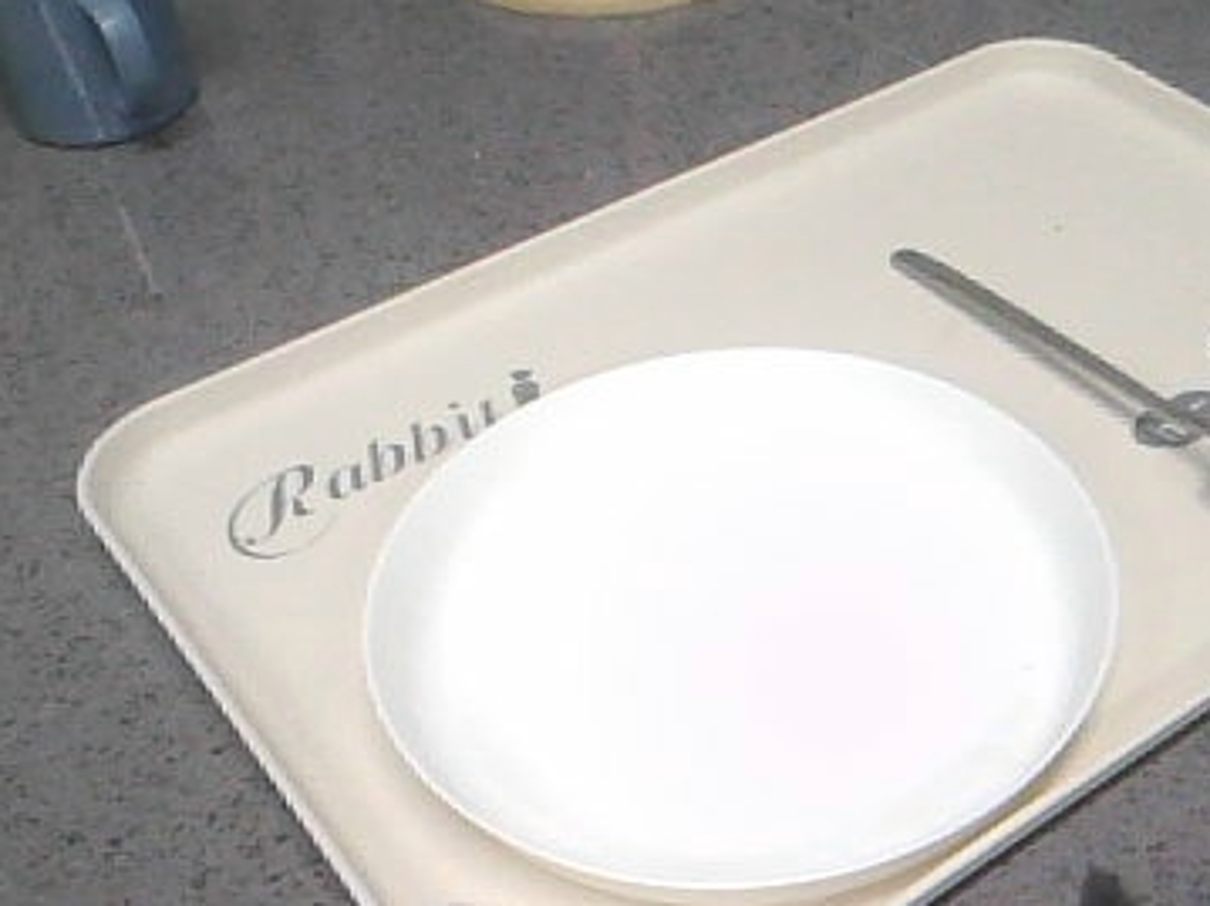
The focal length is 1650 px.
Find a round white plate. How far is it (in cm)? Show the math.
Location: (743, 621)
Edge pixels: (369, 626), (1113, 626)
Size in pixels = 1113 − 369 = 744 px
Actual size ≈ 17.9 cm
Depth = focal length × actual size / size in pixels = 1650 × 17.9 / 744 = 39.7 cm
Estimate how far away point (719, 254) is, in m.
0.53
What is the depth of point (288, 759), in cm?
39.3
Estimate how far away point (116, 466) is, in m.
0.46
